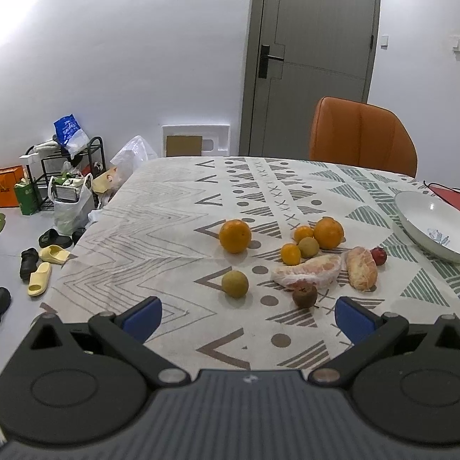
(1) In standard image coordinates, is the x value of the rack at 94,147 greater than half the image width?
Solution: no
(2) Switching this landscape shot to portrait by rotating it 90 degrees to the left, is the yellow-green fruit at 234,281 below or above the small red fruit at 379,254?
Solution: below
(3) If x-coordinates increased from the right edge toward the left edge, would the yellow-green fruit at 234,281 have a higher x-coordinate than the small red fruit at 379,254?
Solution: yes
